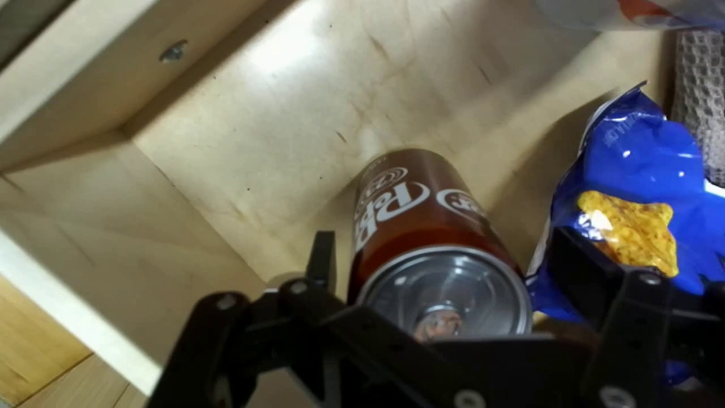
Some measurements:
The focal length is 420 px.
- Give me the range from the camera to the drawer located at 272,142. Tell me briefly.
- Around 213 mm.
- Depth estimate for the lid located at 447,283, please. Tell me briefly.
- Estimated at 128 mm.
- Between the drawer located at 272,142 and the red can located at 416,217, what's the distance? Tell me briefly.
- Around 103 mm.
